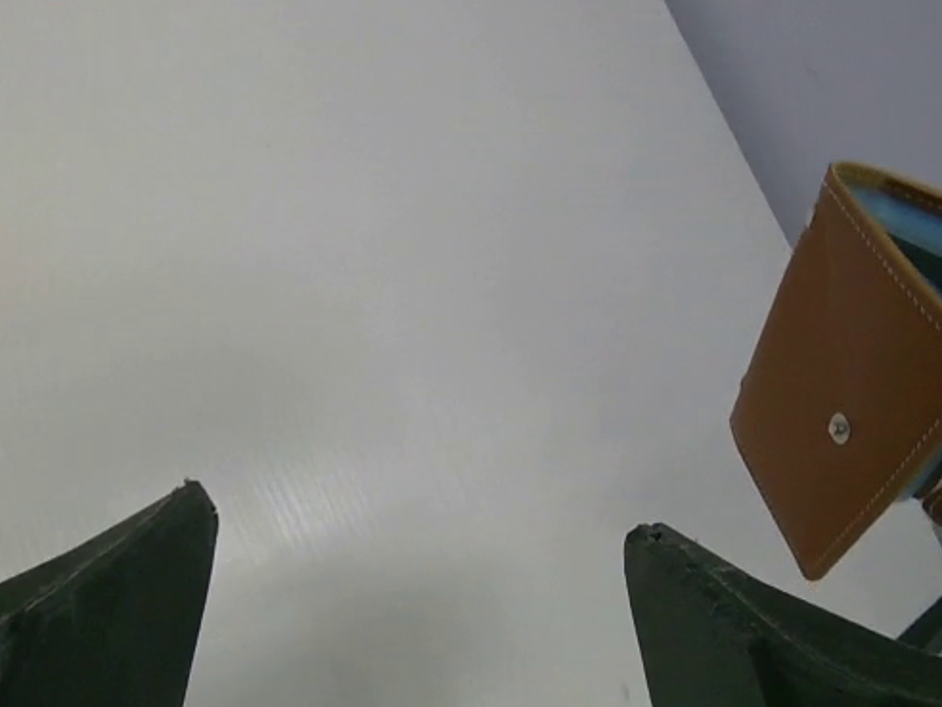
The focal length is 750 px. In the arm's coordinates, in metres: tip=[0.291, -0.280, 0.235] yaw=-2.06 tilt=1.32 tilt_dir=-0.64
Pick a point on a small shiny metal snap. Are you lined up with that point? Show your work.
Small shiny metal snap: pixel (839, 428)
Where the gripper would land if lowered straight down: (187, 663)
Error right in the picture ~ 0.126 m
Error up in the picture ~ 0.047 m
Picture right, in the arm's axes = (cos(yaw), sin(yaw)) = (cos(-2.06), sin(-2.06)) = (-0.470, -0.883)
Picture up, in the arm's axes = (-sin(yaw), cos(yaw)) = (0.883, -0.470)
Move = error right * picture right + error up * picture up = 0.126 * (-0.470, -0.883) + 0.047 * (0.883, -0.470) = (-0.018, -0.133) m
New position = tip + move = (0.291, -0.280) + (-0.018, -0.133) = (0.273, -0.413) m
Length of the move = sqrt((-0.018)**2 + (-0.133)**2) = 0.134 m
Lined up (within 0.02 m)? 0.134 >= 0.02, so no
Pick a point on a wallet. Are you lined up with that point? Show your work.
Wallet: pixel (908, 347)
Where the gripper would land if lowered straight down: (187, 663)
Error right in the picture ~ 0.112 m
Error up in the picture ~ 0.054 m
Picture right, in the arm's axes = (cos(yaw), sin(yaw)) = (cos(-2.06), sin(-2.06)) = (-0.470, -0.883)
Picture up, in the arm's axes = (-sin(yaw), cos(yaw)) = (0.883, -0.470)
Move = error right * picture right + error up * picture up = 0.112 * (-0.470, -0.883) + 0.054 * (0.883, -0.470) = (-0.005, -0.124) m
New position = tip + move = (0.291, -0.280) + (-0.005, -0.124) = (0.286, -0.404) m
Length of the move = sqrt((-0.005)**2 + (-0.124)**2) = 0.124 m
Lined up (within 0.02 m)? 0.124 >= 0.02, so no
